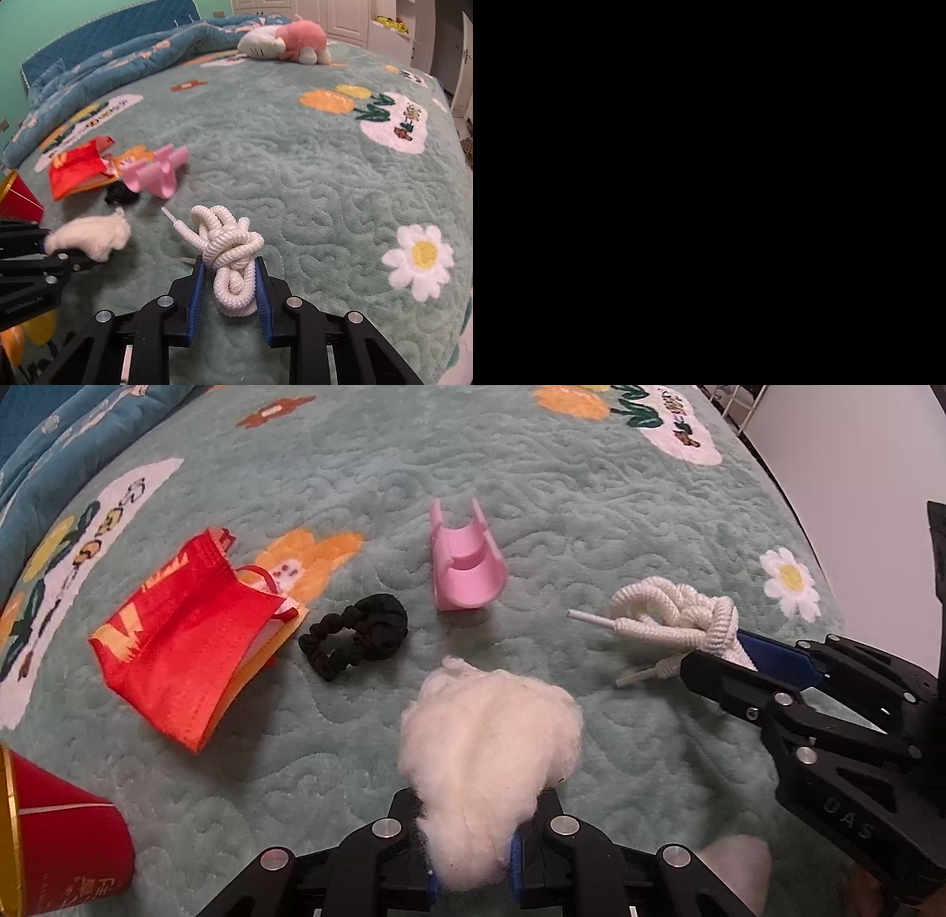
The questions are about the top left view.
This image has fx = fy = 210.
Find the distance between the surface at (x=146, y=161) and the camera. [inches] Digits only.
7.0

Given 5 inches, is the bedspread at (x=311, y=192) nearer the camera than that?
no

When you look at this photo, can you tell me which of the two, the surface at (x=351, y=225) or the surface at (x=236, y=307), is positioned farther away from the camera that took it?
surface at (x=351, y=225)

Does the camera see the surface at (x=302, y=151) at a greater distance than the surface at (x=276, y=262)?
yes

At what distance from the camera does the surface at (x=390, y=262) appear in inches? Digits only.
4.4

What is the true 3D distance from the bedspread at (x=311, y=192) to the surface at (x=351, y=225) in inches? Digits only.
1.7

